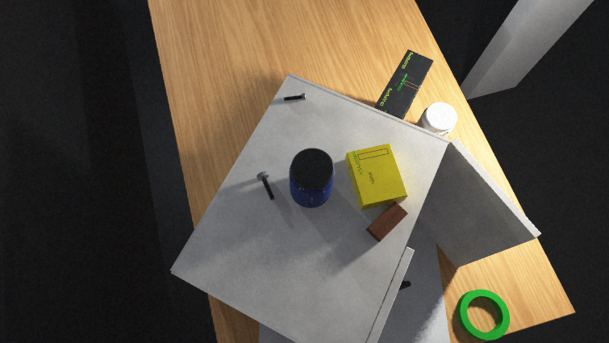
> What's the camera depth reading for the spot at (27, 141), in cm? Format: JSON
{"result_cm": 85.3}
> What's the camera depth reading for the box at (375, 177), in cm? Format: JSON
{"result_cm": 62.9}
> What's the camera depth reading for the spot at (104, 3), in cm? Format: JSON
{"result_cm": 184.1}
